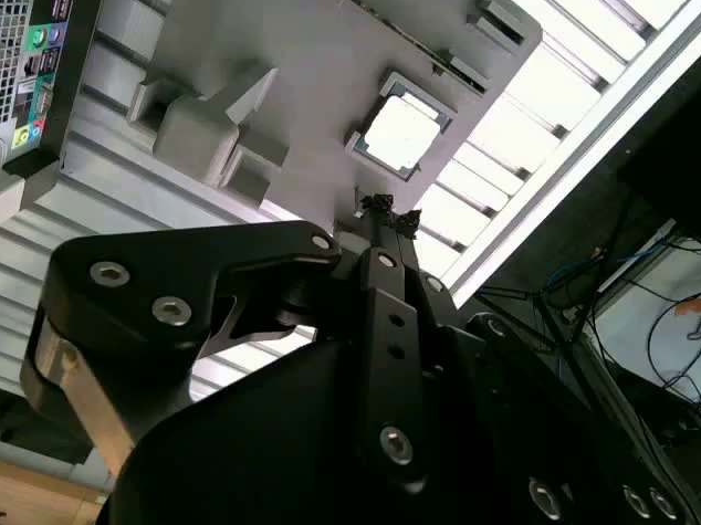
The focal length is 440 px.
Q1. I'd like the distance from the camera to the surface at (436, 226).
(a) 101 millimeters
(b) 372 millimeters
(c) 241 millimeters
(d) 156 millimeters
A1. b

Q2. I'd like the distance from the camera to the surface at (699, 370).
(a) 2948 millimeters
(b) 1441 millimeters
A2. b

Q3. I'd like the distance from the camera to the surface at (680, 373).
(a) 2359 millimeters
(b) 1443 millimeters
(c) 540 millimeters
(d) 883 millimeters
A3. b

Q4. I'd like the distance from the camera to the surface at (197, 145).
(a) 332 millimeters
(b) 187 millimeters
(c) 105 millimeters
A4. b

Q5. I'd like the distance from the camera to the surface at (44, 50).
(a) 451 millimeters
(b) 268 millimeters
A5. b

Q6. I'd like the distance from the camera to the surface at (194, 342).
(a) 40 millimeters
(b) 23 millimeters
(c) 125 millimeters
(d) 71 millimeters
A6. d

